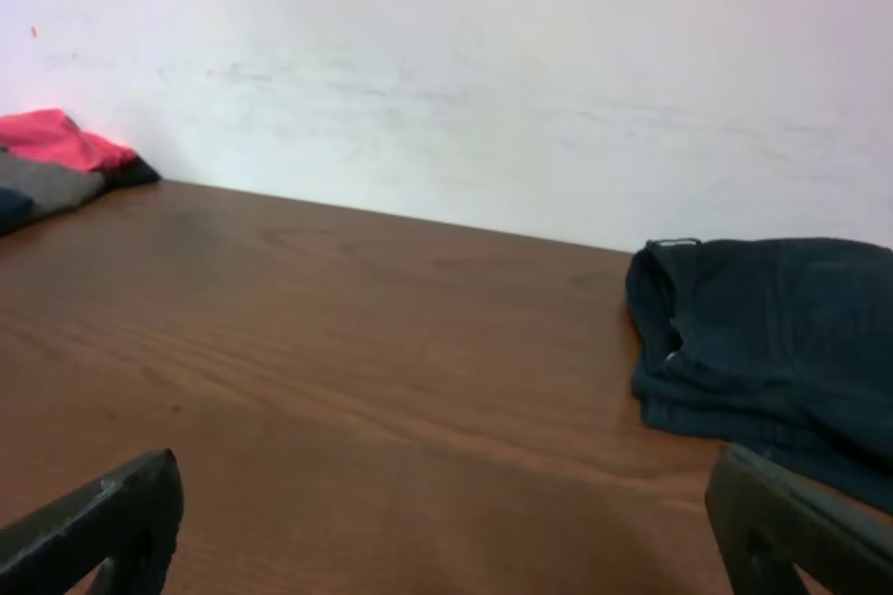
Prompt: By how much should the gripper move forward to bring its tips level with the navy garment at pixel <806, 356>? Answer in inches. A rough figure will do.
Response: About 11 in

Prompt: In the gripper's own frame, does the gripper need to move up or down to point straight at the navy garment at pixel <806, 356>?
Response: Down

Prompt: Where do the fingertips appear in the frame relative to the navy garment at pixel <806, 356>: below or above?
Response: Below

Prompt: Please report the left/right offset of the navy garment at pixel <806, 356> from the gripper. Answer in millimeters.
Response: Right 275 mm

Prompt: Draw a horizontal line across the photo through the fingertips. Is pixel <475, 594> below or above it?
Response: Below

